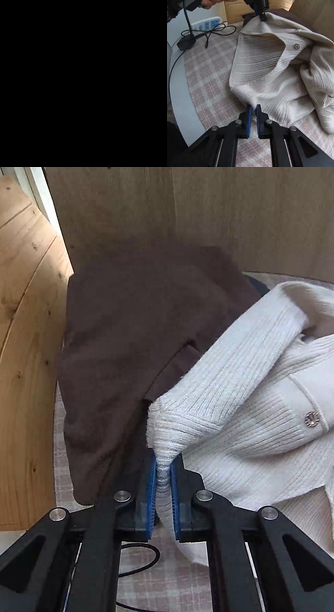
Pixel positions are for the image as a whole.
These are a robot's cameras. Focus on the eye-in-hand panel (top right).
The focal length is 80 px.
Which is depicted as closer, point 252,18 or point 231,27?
point 252,18

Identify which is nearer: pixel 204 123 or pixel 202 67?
pixel 204 123

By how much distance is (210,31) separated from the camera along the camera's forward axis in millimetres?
225

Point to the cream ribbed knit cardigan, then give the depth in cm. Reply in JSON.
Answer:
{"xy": [266, 79], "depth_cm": 12.8}

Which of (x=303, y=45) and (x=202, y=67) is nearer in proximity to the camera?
(x=303, y=45)

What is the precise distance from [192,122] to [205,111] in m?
0.049

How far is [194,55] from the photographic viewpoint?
20.1 centimetres

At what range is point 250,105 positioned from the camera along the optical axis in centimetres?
11.3

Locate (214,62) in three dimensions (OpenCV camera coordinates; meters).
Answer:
(-0.098, -0.056, 0.191)

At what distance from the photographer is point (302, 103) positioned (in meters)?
0.130

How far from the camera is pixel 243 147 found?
11.6 centimetres

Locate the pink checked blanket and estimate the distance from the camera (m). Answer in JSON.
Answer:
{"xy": [208, 77], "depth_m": 0.174}

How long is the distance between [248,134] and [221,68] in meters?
0.163

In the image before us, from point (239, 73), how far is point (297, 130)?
0.145 m

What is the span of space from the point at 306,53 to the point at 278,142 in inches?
6.71

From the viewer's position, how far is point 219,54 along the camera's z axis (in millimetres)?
202

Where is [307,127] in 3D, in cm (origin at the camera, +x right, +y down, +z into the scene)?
(13.5, 10.6, 12.9)

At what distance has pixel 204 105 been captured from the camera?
5.79 inches

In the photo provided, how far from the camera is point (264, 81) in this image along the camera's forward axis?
5.06 inches
